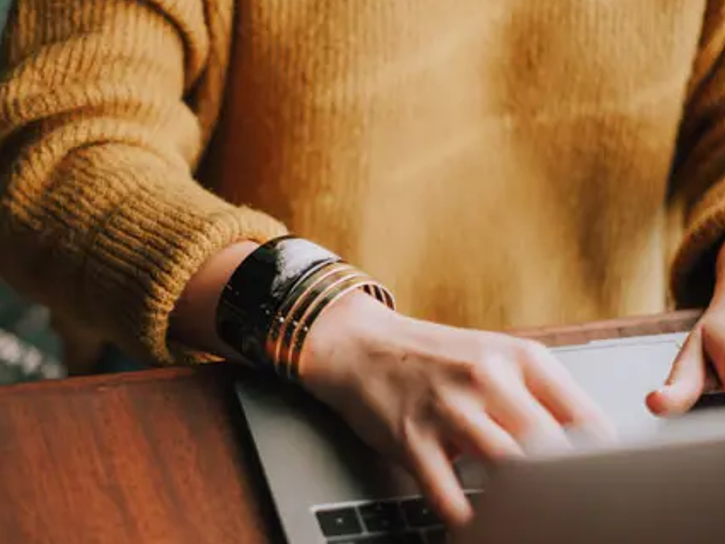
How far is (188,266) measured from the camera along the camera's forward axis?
27.7 inches

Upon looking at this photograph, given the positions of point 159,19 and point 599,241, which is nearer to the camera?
point 159,19

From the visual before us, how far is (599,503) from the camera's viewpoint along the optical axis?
389 millimetres

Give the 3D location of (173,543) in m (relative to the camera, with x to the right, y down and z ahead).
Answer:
(-0.09, 0.13, 0.56)

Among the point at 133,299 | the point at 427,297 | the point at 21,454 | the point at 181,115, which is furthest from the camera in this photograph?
the point at 427,297

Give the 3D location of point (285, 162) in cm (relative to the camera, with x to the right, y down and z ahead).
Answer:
(-6, -9, 93)

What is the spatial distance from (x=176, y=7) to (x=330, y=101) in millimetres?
142

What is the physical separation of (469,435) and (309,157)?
385 millimetres

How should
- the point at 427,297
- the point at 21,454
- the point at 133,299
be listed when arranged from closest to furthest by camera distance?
the point at 21,454
the point at 133,299
the point at 427,297

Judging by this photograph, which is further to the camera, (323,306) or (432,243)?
(432,243)

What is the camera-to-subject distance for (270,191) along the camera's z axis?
0.95m

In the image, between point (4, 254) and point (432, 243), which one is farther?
point (432, 243)

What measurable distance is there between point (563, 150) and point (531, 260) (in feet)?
0.34

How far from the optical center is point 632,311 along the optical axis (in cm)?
111

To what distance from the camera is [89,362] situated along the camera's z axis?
41.3 inches

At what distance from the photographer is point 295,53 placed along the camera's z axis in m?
0.89

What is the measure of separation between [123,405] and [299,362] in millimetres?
99

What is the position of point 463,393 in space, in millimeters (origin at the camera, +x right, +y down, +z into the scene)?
(53, 64, 618)

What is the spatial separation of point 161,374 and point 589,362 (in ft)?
0.83

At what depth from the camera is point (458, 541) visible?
389 mm

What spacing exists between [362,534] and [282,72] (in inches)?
17.1

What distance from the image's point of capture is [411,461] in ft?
1.98

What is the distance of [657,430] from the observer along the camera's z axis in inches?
15.2
